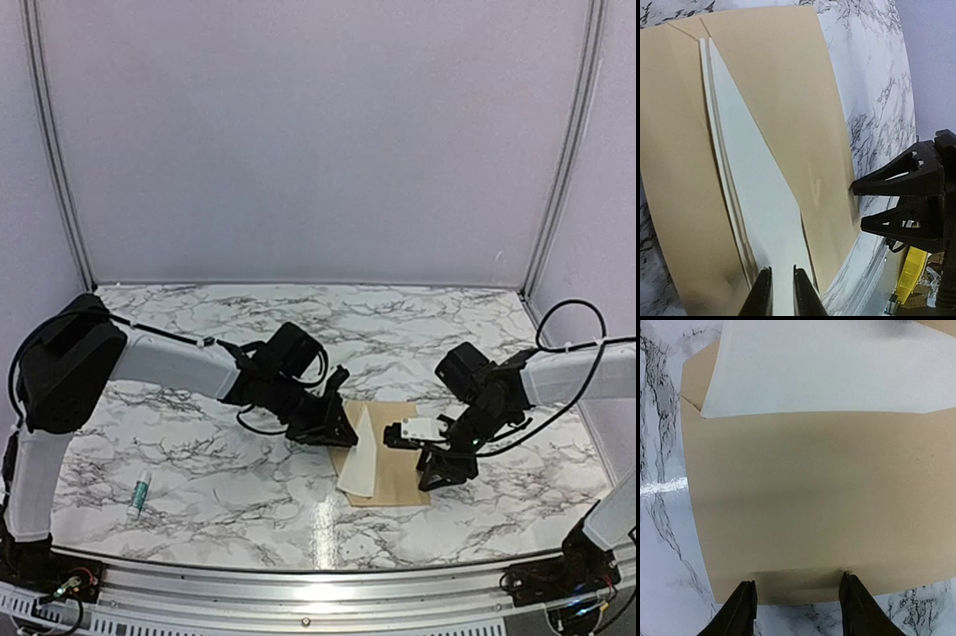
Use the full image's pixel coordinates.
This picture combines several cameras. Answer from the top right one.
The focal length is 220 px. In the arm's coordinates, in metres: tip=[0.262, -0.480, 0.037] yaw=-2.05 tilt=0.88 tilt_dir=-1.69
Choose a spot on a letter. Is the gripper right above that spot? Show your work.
Letter: at (757, 197)
Going straight down, the gripper lands at: (750, 260)
Offset right in the picture ≈ 0.008 m
Offset up in the picture ≈ 0.033 m
Picture right, in the arm's axes = (cos(yaw), sin(yaw)) = (cos(-2.05), sin(-2.05)) = (-0.461, -0.887)
Picture up, in the arm's axes = (-sin(yaw), cos(yaw)) = (0.887, -0.461)
Move = offset right · picture right + offset up · picture up = 0.008 · (-0.461, -0.887) + 0.033 · (0.887, -0.461) = (0.026, -0.022) m
Target = tip + move = (0.262, -0.480) + (0.026, -0.022) = (0.288, -0.502) m
Distance to move = √(0.026² + (-0.022)²) = 0.034 m
Lined up (within 0.02 m)? 0.034 ≥ 0.02, so no
